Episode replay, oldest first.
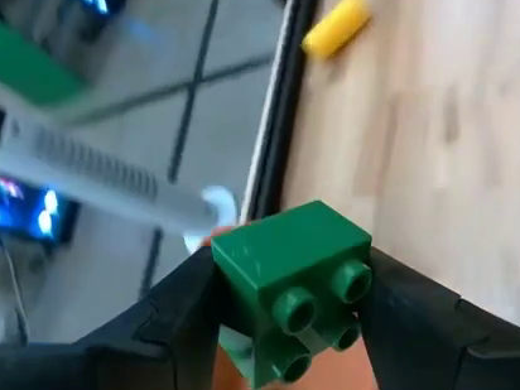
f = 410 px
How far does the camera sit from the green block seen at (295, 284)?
The green block seen at (295, 284) sits about 8.3 cm away.
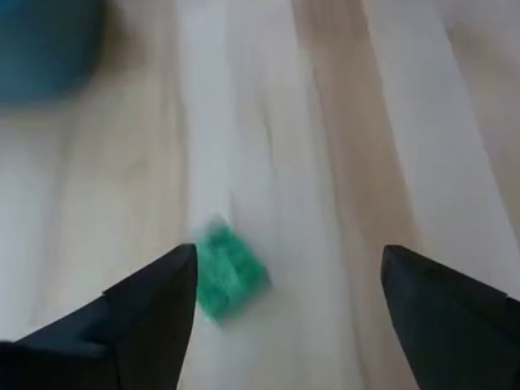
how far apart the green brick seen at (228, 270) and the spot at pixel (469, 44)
18.6 cm
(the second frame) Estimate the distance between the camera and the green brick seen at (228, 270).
It's about 16.8 cm away.
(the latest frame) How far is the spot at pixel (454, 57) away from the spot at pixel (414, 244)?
Best guess: 11.3 cm.
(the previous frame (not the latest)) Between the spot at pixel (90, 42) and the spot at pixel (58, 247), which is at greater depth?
The farther one is the spot at pixel (90, 42).
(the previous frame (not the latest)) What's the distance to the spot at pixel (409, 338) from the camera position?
About 7.3 cm.
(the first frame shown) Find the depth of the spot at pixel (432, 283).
8.2 cm.
